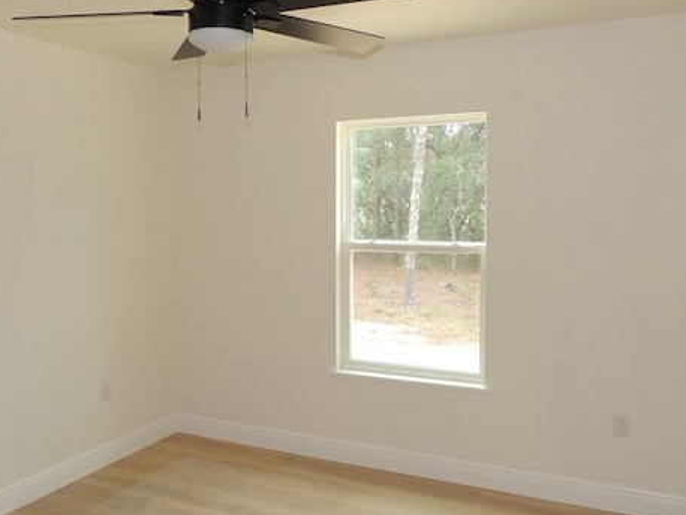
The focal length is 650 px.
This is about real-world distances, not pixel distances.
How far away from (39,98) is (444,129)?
2235 mm

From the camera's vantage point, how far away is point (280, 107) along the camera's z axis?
401 cm

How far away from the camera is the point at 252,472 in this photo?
382 cm

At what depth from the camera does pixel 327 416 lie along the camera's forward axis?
13.2ft

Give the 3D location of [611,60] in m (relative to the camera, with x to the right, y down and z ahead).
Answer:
(1.32, -0.97, 3.26)

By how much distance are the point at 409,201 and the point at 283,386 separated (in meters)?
1.43

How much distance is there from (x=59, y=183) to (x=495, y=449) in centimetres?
282

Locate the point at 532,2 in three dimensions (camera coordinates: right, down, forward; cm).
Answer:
(83, -113, 291)

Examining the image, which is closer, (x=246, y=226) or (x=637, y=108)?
(x=637, y=108)

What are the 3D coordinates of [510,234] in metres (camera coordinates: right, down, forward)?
(0.89, -0.13, 3.52)

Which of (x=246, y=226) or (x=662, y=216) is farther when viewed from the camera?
(x=246, y=226)

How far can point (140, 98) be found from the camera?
405 centimetres

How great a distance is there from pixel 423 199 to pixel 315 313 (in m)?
0.96

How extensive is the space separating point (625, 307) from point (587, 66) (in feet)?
4.00

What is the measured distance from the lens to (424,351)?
3895 mm

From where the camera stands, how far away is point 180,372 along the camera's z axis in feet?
14.7

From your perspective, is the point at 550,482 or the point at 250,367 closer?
the point at 550,482

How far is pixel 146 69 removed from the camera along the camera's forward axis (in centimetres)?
408

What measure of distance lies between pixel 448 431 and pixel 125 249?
7.35 feet

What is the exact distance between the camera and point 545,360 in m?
3.49

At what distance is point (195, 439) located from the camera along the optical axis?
4335 millimetres
